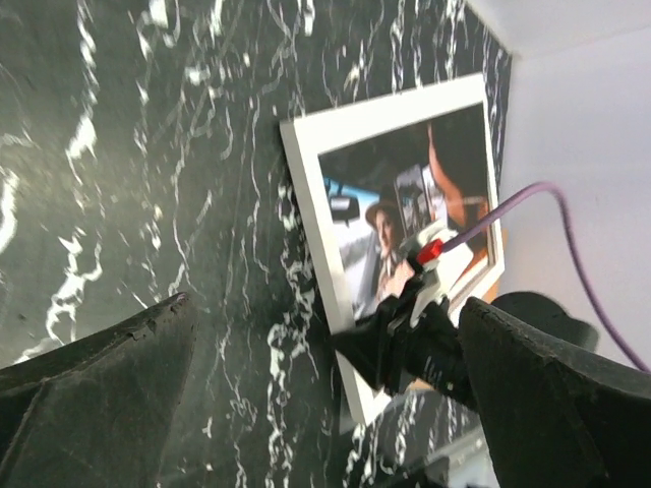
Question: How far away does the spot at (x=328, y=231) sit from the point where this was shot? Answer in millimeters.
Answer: 424 mm.

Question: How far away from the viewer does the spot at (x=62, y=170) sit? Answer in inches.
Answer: 10.9 in.

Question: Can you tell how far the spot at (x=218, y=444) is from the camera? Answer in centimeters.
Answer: 37.6 cm.

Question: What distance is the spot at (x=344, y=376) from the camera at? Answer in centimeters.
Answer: 47.9 cm.

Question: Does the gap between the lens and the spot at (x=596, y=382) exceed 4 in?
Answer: Nope.

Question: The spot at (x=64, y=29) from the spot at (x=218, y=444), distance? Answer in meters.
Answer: 0.329 m.

